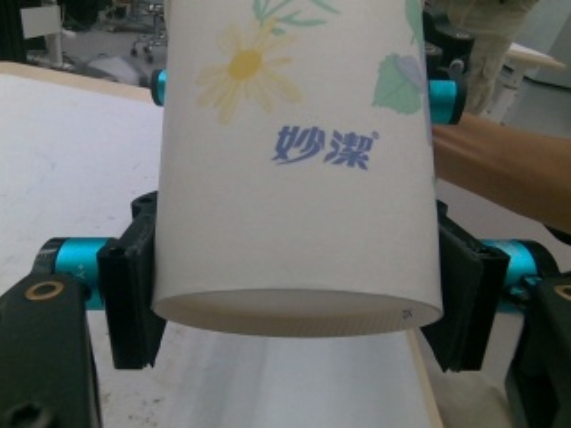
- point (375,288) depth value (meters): 0.06
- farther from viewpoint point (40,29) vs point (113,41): point (113,41)
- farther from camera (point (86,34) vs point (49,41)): point (86,34)
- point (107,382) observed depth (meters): 0.19
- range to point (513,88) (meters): 2.82
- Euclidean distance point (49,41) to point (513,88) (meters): 3.09
